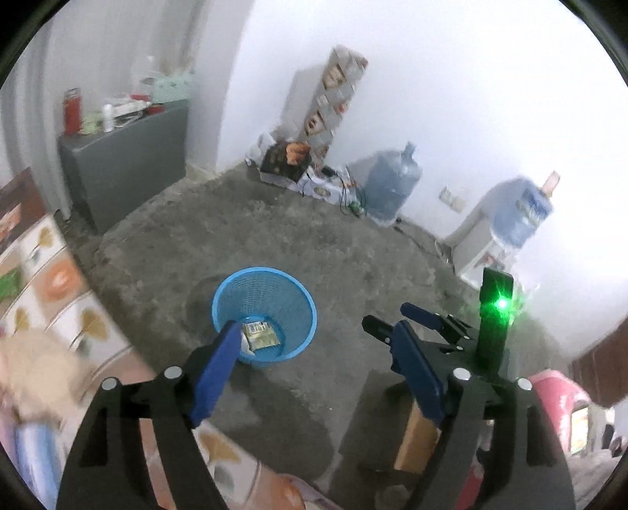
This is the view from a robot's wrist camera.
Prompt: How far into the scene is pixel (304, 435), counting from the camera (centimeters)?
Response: 59.6 cm.

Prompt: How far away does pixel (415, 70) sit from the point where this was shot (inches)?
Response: That's 35.4 in.

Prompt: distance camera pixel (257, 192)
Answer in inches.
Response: Around 47.7 in.

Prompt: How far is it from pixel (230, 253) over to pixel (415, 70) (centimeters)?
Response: It comes to 133.6 cm.

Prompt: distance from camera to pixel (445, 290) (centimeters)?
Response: 123.3 cm, roughly.

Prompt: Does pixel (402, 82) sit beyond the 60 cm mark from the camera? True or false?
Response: True.

